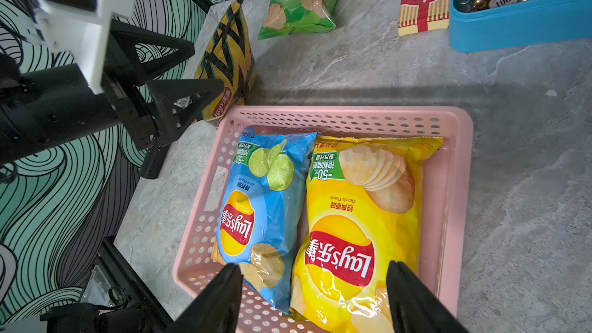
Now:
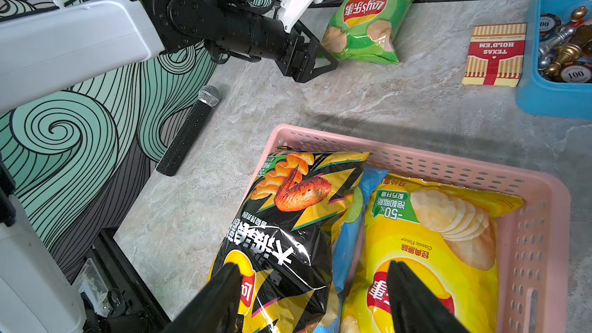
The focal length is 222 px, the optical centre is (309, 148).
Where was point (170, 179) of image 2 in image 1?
[154, 182]
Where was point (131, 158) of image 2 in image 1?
[118, 168]
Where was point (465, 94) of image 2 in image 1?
[402, 46]
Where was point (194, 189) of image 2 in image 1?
[174, 187]
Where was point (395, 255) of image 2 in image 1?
[325, 214]
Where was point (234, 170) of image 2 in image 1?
[205, 163]
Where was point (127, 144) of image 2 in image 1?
[112, 155]
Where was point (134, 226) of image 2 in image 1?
[129, 230]
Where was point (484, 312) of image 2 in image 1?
[403, 253]
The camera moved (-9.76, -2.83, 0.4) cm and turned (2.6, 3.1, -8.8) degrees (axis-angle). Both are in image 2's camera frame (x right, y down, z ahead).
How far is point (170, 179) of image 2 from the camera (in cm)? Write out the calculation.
In image 1: (154, 182)
Lens distortion: small
Without the rotation = (154, 182) rotated by (-2.6, -3.1, 8.8) degrees = (130, 168)
Disparity in x = 130 - 170 = -40 px
Pixels from centre = 130 - 309 = -179 px
Depth = (focal length * move right - pixels from centre * move ahead) / disparity = (222 * (-9.76) - (-179) * 0.4) / (-40) = (-2166.72 - (-71.6)) / (-40) = -2095.12 / (-40) = 52.4 cm
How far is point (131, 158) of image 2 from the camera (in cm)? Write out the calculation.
In image 1: (118, 168)
Lens distortion: small
Without the rotation = (118, 168) rotated by (-2.6, -3.1, 8.8) degrees = (94, 147)
Disparity in x = 94 - 131 = -37 px
Pixels from centre = 94 - 309 = -215 px
Depth = (focal length * move right - pixels from centre * move ahead) / disparity = (222 * (-9.76) - (-215) * 0.4) / (-37) = (-2166.72 - (-86)) / (-37) = -2080.72 / (-37) = 56.2 cm
